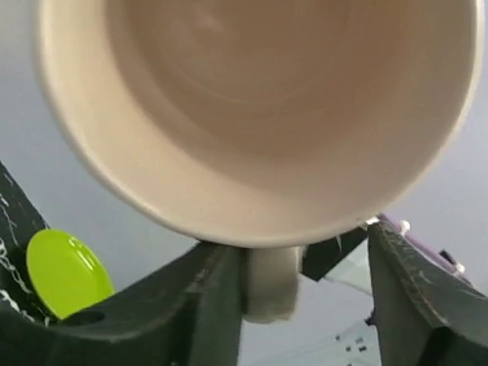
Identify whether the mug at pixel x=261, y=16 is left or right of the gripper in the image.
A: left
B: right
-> A
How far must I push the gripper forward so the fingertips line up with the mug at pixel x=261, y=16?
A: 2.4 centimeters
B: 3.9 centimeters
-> B
